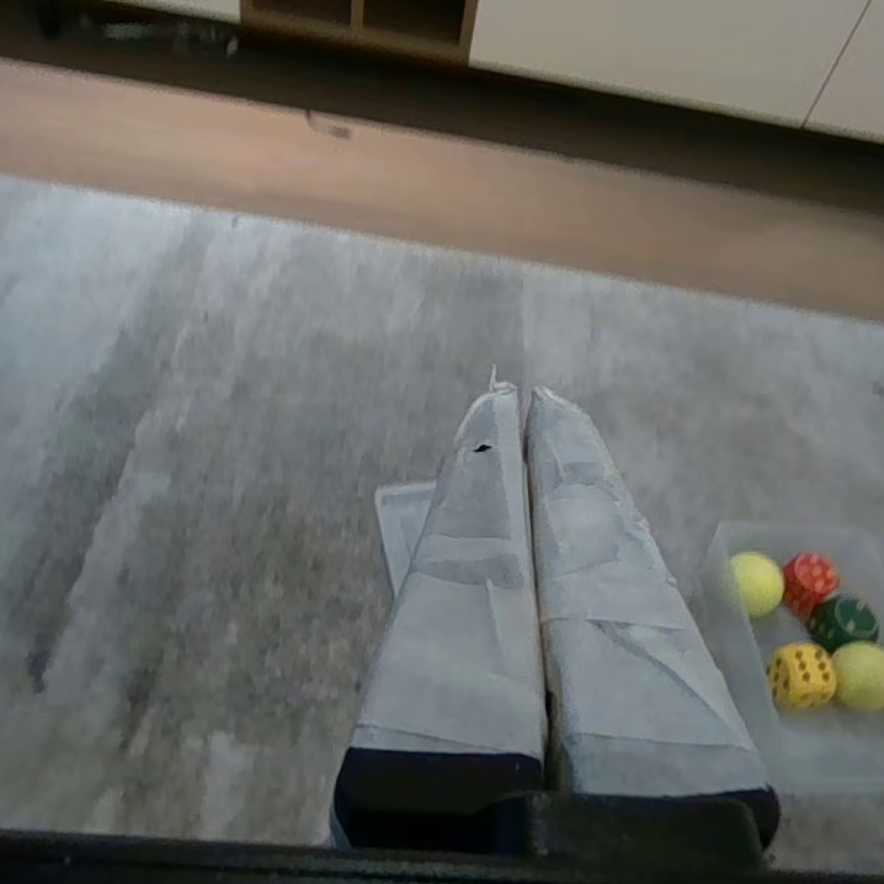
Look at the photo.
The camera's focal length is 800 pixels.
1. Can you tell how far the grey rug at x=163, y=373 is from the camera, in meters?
Around 0.955 m.
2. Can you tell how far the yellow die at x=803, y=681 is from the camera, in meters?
Around 0.764 m.
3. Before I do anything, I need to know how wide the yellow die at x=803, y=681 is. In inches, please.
I'd put it at 2.4 in.
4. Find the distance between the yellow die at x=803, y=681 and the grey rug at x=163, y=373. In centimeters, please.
Looks like 77.5 cm.
